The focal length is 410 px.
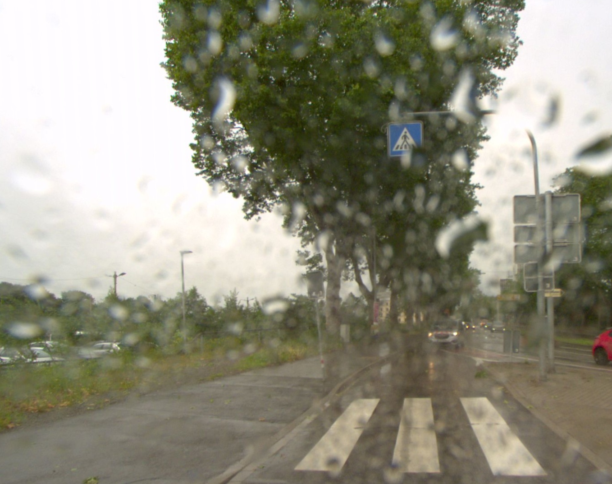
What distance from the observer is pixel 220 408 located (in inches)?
302

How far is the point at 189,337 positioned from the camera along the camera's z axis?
2294cm

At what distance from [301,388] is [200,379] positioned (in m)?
3.02

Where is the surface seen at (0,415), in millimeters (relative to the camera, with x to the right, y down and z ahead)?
(-5092, 2959, 7320)

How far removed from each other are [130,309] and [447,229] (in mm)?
41471

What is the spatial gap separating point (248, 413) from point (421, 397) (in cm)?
335

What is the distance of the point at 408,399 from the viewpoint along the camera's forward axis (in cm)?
741

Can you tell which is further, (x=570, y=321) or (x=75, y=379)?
(x=570, y=321)

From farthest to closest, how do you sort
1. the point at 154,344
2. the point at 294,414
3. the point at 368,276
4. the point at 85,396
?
1. the point at 368,276
2. the point at 154,344
3. the point at 85,396
4. the point at 294,414

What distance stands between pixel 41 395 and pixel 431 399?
25.1ft

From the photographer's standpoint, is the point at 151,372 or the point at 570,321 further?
the point at 570,321

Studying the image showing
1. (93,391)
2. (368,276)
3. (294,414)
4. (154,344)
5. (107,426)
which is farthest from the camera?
(368,276)

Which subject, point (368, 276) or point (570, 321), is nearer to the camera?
point (368, 276)

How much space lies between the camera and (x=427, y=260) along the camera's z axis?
51416mm

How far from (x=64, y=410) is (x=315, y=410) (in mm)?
4425

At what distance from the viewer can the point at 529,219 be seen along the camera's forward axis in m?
10.3

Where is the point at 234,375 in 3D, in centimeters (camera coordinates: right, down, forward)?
(-205, 383, 1171)

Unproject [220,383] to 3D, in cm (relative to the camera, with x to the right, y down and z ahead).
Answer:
(-218, 363, 1054)

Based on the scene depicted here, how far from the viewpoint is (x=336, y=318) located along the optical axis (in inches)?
981

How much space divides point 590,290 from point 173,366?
5804 centimetres

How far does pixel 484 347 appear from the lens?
21.2m

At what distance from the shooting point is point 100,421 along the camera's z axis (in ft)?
22.2

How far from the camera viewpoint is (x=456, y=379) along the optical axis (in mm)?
9615
